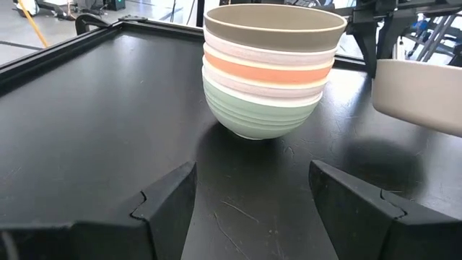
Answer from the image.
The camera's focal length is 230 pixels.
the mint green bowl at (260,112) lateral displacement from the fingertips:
1.7 centimeters to the right
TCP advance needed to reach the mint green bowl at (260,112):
13.0 centimeters
